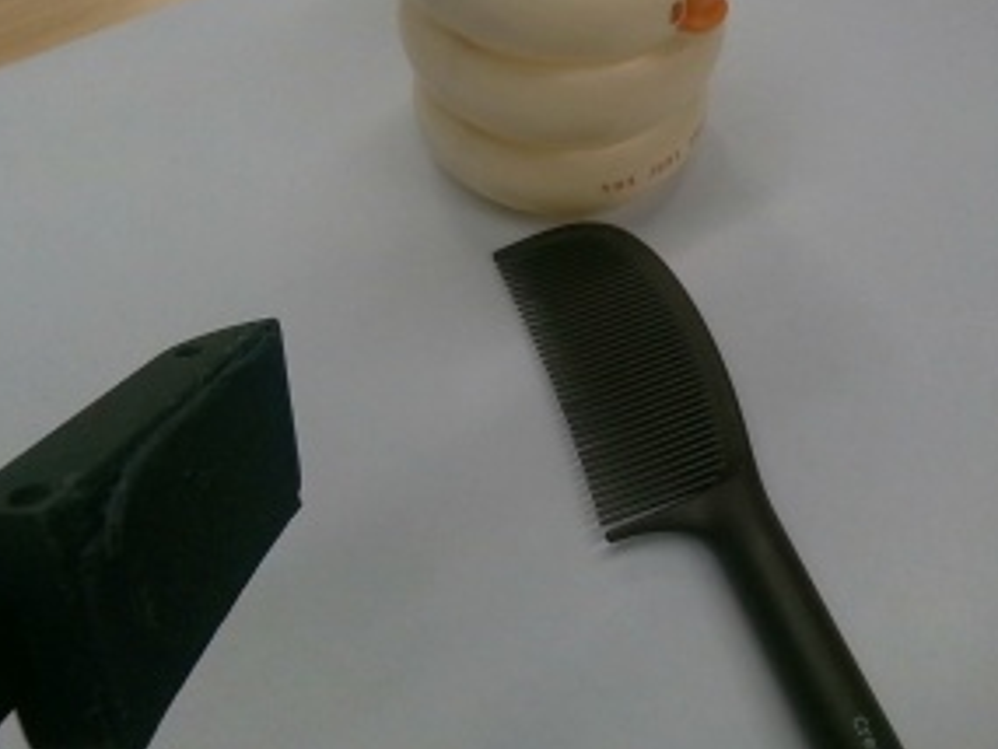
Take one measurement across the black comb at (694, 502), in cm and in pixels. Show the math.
Actual size ≈ 4.5 cm
Opposite edges: (609, 542), (759, 473)
Size in pixels = √((759 - 609)² + (542 - 473)²) = 165 px
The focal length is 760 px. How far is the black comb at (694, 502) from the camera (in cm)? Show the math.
Distance = focal length · actual size / size in pixels = 760 · 4.5 / 165 = 20.7 cm
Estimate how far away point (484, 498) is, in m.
0.21
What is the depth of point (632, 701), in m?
0.19
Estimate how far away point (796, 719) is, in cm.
18.2
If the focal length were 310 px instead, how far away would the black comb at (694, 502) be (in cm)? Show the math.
Distance = focal length · actual size / size in pixels = 310 · 4.5 / 165 = 8.5 cm
